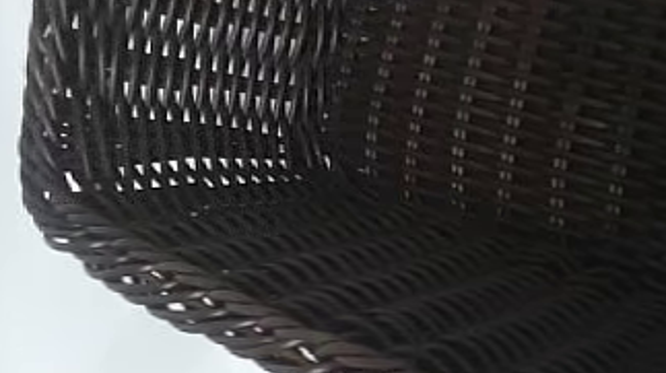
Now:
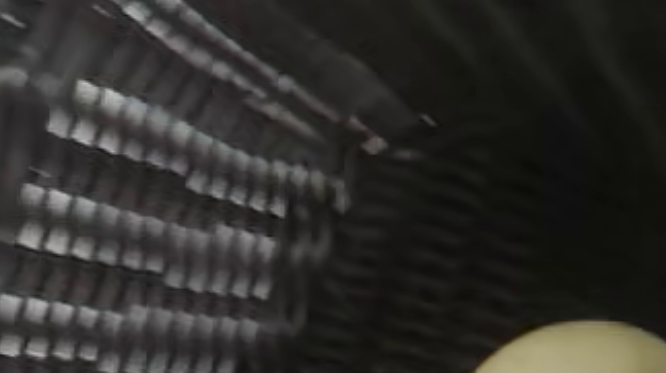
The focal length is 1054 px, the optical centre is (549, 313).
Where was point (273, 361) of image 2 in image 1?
[331, 13]
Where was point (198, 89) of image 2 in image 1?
out of view
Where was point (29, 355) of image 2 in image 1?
out of view
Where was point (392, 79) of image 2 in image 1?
out of view
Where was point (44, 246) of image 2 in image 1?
out of view
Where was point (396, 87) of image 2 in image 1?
out of view
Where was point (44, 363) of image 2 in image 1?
out of view
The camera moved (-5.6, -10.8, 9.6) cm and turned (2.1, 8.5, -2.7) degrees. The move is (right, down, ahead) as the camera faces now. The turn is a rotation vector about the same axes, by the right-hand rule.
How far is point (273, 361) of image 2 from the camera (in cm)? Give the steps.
Same point in image 1: (331, 13)
Lens distortion: small
With the camera's turn undone = (331, 13) rotated by (-2.1, -8.5, 2.7) degrees = (179, 29)
Parallax in y = 29 − 361 = -332 px
Pixels from centre = 29 − 313 = -284 px
Depth = (focal length × move down − pixels from centre × move ahead) / parallax = (1054 × (-10.8) − (-284) × 9.6) / (-332) = (-11383.2 − (-2726.4)) / (-332) = -8656.8 / (-332) = 26.1 cm
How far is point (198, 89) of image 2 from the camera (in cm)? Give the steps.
Same point in image 1: out of view, so can't triangulate
Depth by eye ≈ 23.3 cm
